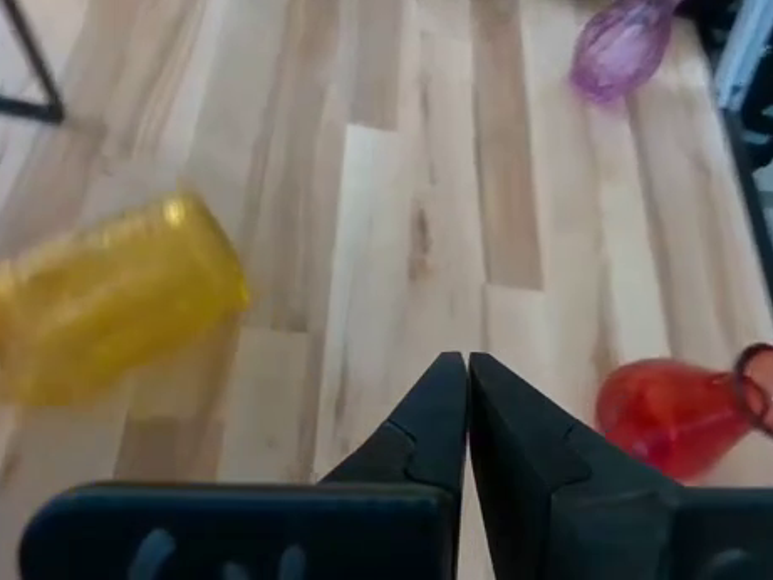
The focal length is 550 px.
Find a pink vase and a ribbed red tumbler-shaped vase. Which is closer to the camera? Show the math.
Pink vase: at (624, 37), depth ≈ 38.6 cm
Ribbed red tumbler-shaped vase: at (679, 409), depth ≈ 26.7 cm
Comparison: 26.7 < 38.6
Closer to the camera: ribbed red tumbler-shaped vase
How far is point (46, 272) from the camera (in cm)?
21.9
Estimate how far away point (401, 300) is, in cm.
31.3
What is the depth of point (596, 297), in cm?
35.3
